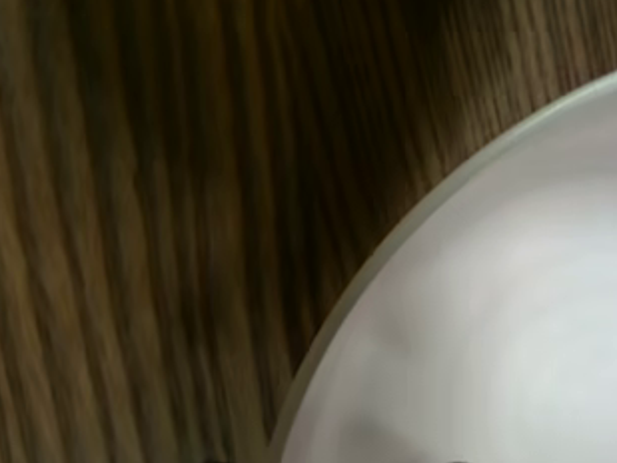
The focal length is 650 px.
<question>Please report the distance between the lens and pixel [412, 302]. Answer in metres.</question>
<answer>0.11 m.</answer>
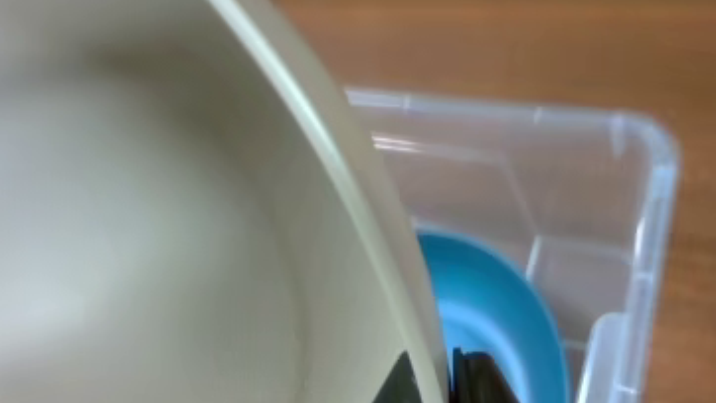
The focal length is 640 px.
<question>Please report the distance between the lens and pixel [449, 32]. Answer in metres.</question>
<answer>0.58 m.</answer>
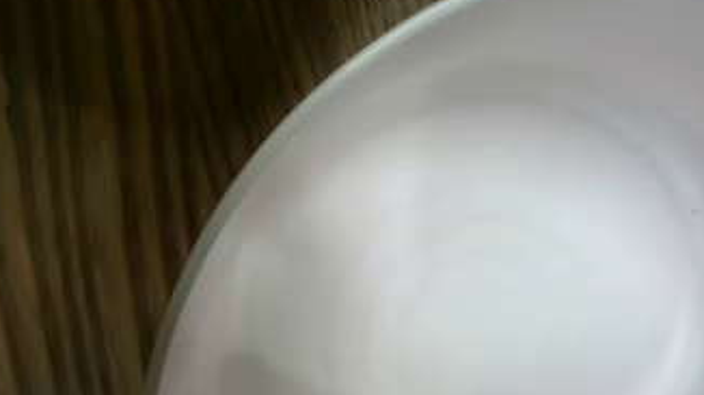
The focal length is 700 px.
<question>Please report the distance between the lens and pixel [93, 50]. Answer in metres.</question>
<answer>0.11 m.</answer>
